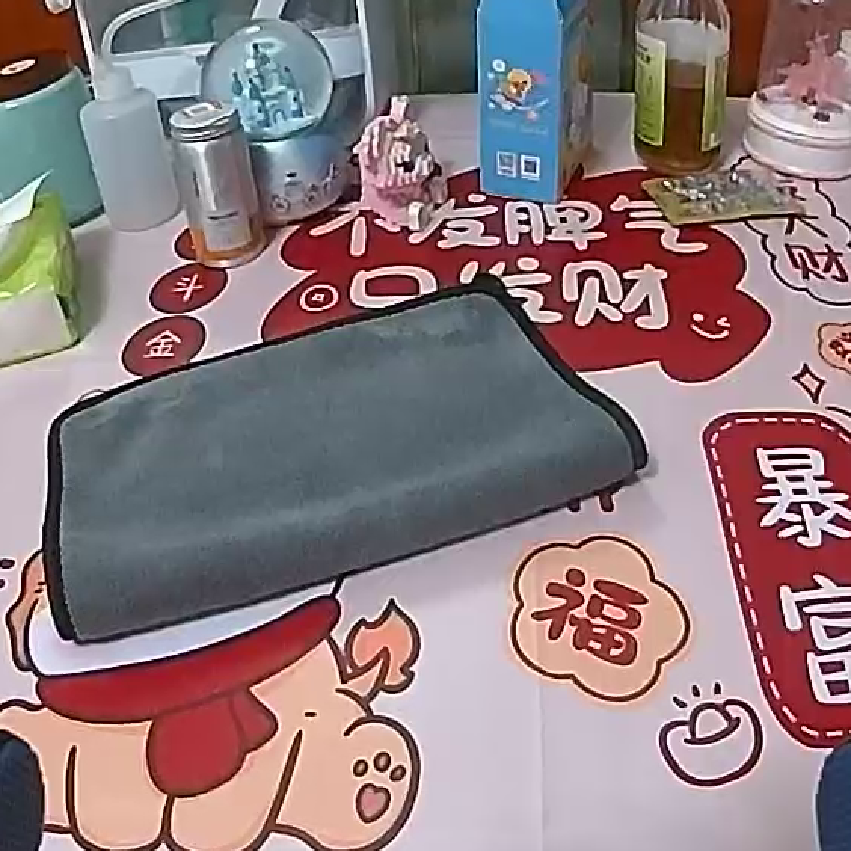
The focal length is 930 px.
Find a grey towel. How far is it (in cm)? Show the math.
Position in the image: (328, 456)
Endpoints: (44, 535), (584, 380)
Size in pixels = √((584 − 44)² + (535 − 380)²) = 562 px
Real size ≈ 29.7 cm
Distance = focal length × real size / size in pixels = 930 × 29.7 / 562 = 49.1 cm
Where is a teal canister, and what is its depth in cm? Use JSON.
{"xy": [33, 133], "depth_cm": 64.7}
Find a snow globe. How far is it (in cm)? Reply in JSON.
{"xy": [273, 101], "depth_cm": 63.8}
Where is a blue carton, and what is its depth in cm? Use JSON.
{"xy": [536, 80], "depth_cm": 61.4}
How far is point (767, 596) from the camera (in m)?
0.414
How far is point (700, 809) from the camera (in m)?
0.343
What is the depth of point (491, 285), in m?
0.568
